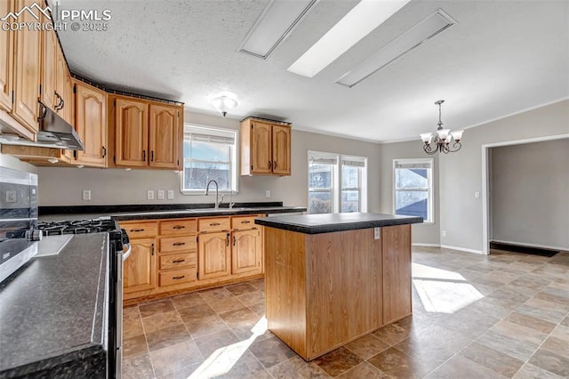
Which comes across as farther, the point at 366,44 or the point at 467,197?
the point at 467,197

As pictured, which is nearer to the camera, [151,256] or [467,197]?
[151,256]

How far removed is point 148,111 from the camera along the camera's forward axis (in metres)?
3.15

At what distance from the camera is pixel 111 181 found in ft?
10.6

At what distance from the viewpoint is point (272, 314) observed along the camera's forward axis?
2287mm

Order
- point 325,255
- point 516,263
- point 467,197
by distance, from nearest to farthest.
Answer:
point 325,255 → point 516,263 → point 467,197

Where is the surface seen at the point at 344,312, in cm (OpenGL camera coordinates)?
(47, -97, -209)

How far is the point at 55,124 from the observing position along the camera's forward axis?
1475 millimetres

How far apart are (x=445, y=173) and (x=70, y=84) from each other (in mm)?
6189

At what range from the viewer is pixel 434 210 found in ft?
18.7

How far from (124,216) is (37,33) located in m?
1.75

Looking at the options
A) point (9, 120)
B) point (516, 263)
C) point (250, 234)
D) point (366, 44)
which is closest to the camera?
point (9, 120)

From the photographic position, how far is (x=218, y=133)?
406 cm

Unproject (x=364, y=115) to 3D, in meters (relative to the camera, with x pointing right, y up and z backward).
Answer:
(1.32, 1.23, -4.42)

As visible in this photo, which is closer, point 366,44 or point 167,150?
point 366,44

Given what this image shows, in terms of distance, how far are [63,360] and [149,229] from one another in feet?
8.90

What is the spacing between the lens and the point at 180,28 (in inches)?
83.3

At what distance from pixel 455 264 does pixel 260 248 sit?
319cm

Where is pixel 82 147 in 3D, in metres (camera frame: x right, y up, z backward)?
(-1.41, 0.29, -1.86)

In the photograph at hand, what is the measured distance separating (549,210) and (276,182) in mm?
5555

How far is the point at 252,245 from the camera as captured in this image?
3.61 m

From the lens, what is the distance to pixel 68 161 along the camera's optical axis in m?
2.33

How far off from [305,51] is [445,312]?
2.88 m
